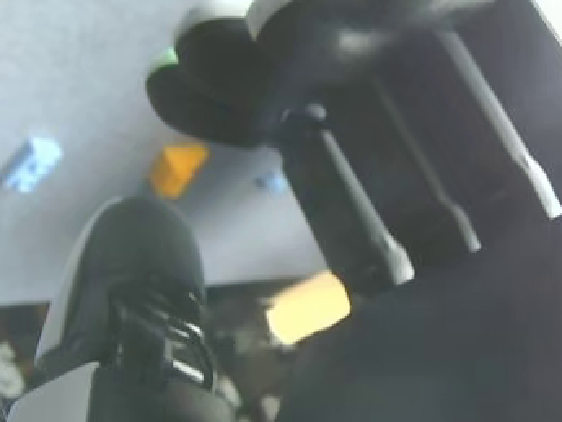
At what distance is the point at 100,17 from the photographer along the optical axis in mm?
269

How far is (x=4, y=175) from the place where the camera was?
0.331 metres

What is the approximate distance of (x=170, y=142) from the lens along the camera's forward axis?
1.246 ft

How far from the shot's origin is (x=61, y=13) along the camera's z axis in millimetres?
258

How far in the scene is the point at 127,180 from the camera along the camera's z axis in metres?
0.391
